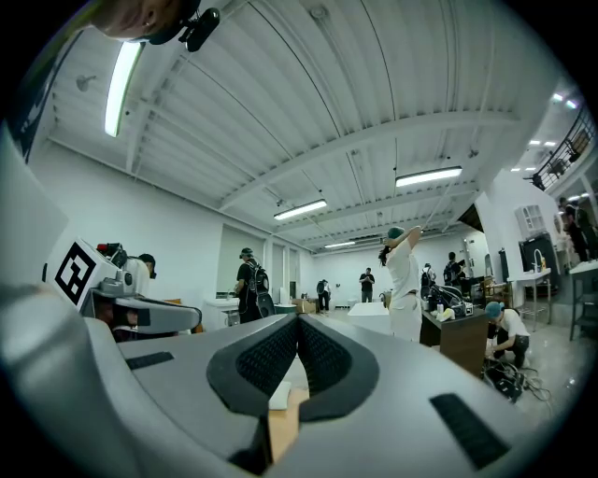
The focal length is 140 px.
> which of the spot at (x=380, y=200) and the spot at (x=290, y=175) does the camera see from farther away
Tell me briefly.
The spot at (x=380, y=200).
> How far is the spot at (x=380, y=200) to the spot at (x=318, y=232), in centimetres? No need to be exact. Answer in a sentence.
It comes to 229 cm.
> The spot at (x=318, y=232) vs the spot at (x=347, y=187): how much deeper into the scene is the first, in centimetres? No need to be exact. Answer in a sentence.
The spot at (x=318, y=232) is farther by 219 cm.
